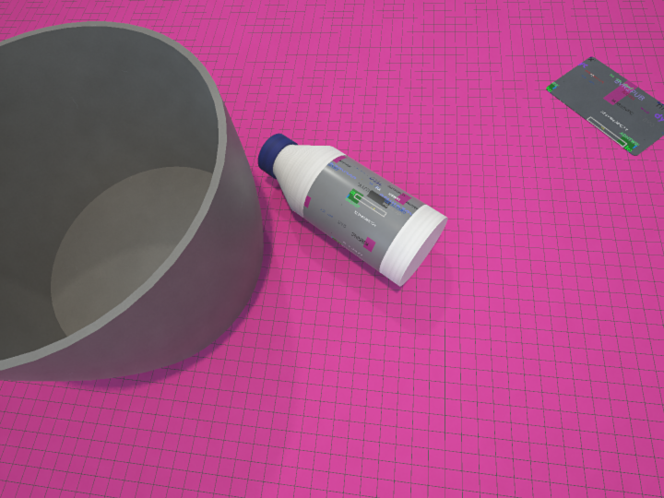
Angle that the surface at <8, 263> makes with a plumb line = 10 deg
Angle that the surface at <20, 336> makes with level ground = 81 deg
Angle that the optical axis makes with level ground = 67 deg
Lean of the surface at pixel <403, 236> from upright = 71 deg
